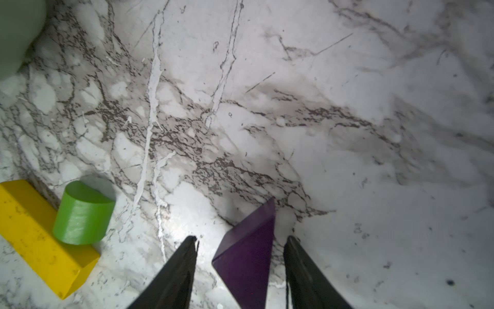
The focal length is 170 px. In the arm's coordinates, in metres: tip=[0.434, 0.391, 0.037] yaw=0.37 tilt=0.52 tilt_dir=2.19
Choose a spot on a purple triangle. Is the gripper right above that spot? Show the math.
Purple triangle: pixel (242, 255)
Going straight down, the gripper lands at: (242, 249)
Offset right in the picture ~ 0.003 m
Offset up in the picture ~ 0.004 m
Picture right, in the arm's axes = (cos(yaw), sin(yaw)) = (cos(0.37), sin(0.37)) = (0.932, 0.362)
Picture up, in the arm's axes = (-sin(yaw), cos(yaw)) = (-0.362, 0.932)
Move = offset right * picture right + offset up * picture up = 0.003 * (0.932, 0.362) + 0.004 * (-0.362, 0.932) = (0.001, 0.005) m
Target = tip + move = (0.434, 0.391) + (0.001, 0.005) = (0.435, 0.396) m
Distance to move = sqrt(0.001**2 + 0.005**2) = 0.005 m
Lined up (within 0.02 m)? 0.005 < 0.02, so yes
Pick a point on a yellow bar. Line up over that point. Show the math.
Yellow bar: pixel (64, 263)
Going straight down, the gripper lands at: (242, 249)
Offset right in the picture ~ -0.124 m
Offset up in the picture ~ -0.022 m
Picture right, in the arm's axes = (cos(yaw), sin(yaw)) = (cos(0.37), sin(0.37)) = (0.932, 0.362)
Picture up, in the arm's axes = (-sin(yaw), cos(yaw)) = (-0.362, 0.932)
Move = offset right * picture right + offset up * picture up = -0.124 * (0.932, 0.362) + (-0.022) * (-0.362, 0.932) = (-0.108, -0.065) m
Target = tip + move = (0.434, 0.391) + (-0.108, -0.065) = (0.326, 0.326) m
Distance to move = sqrt((-0.108)**2 + (-0.065)**2) = 0.126 m
Lined up before the move (within 0.02 m)? 0.126 >= 0.02, so no
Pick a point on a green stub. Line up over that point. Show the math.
Green stub: pixel (86, 208)
Going straight down, the gripper lands at: (242, 249)
Offset right in the picture ~ -0.106 m
Offset up in the picture ~ 0.014 m
Picture right, in the arm's axes = (cos(yaw), sin(yaw)) = (cos(0.37), sin(0.37)) = (0.932, 0.362)
Picture up, in the arm's axes = (-sin(yaw), cos(yaw)) = (-0.362, 0.932)
Move = offset right * picture right + offset up * picture up = -0.106 * (0.932, 0.362) + 0.014 * (-0.362, 0.932) = (-0.104, -0.025) m
Target = tip + move = (0.434, 0.391) + (-0.104, -0.025) = (0.330, 0.366) m
Distance to move = sqrt((-0.104)**2 + (-0.025)**2) = 0.107 m
Lined up before the move (within 0.02 m)? 0.107 >= 0.02, so no
